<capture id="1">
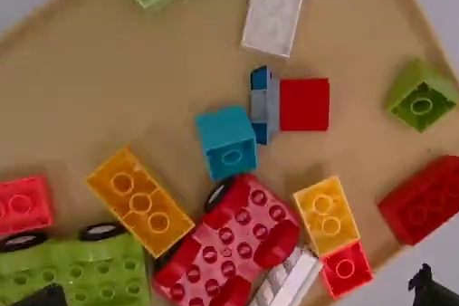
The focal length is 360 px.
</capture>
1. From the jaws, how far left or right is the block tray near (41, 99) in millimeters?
126 millimeters left
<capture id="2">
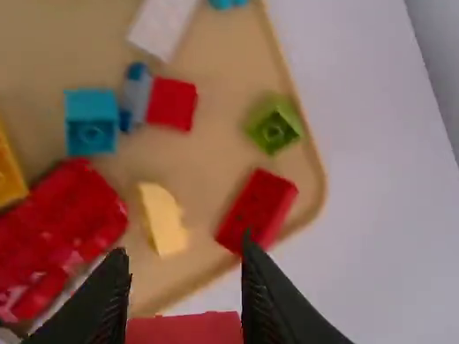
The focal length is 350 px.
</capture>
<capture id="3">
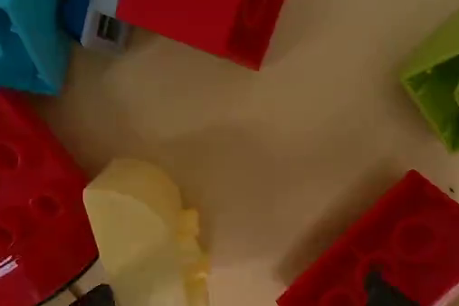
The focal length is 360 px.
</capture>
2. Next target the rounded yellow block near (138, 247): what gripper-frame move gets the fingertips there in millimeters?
27 millimeters left, 14 millimeters up, 5 millimeters forward
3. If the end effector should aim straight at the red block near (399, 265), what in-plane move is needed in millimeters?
48 millimeters right, 1 millimeter up
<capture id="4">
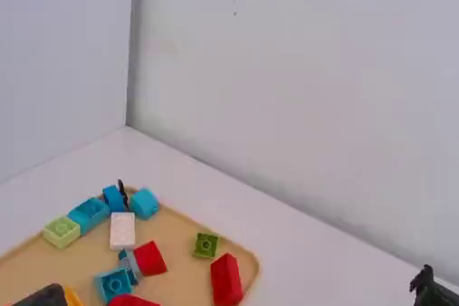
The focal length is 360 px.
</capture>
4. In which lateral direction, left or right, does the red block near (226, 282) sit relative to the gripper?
left
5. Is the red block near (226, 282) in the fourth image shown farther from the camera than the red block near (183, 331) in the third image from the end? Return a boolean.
true
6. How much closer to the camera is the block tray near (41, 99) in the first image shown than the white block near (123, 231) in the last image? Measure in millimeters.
265 millimeters
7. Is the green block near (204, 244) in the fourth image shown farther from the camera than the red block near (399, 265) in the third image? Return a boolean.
true
